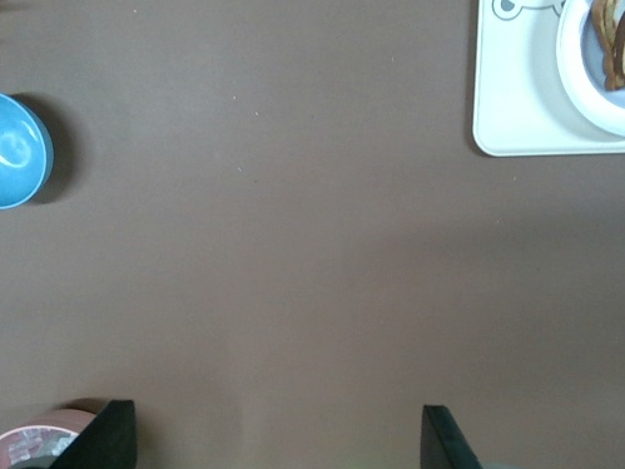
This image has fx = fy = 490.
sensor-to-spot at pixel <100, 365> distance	0.669 metres
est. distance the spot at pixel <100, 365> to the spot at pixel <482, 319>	0.529 metres
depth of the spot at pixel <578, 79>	0.579 metres
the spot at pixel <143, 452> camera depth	0.699 metres
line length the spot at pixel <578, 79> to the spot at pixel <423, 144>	0.195 metres
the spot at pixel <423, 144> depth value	0.599 metres
